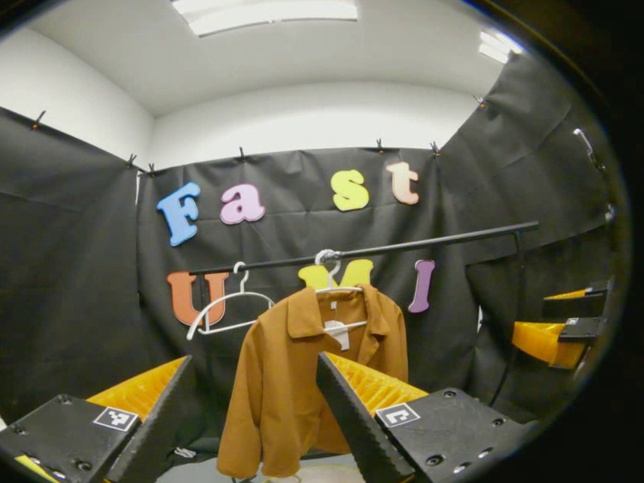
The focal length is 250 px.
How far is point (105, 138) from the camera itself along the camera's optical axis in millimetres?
1144

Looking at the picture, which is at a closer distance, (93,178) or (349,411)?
(349,411)

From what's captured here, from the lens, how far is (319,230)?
1090 mm

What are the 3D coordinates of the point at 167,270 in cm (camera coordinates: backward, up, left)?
(-97.5, -15.1, 70.8)

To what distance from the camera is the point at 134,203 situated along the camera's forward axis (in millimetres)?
967

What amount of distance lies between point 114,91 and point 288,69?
1577 mm

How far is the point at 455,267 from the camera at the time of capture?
1.02 meters

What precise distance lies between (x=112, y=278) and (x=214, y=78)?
2.02 meters

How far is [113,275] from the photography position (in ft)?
2.48

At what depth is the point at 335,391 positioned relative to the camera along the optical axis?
0.376ft

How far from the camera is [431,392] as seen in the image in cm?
89.0

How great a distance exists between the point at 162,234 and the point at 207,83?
5.618 ft

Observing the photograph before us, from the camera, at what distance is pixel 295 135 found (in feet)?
5.28

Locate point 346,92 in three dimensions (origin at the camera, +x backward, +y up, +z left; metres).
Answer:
(-1.761, 1.441, -0.310)

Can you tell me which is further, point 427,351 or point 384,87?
point 384,87

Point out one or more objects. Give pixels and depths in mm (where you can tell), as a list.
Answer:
- black rail [378,250]: 467 mm
- white hanger [335,288]
- brown jacket [288,384]: 388 mm

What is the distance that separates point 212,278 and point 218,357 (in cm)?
40.1
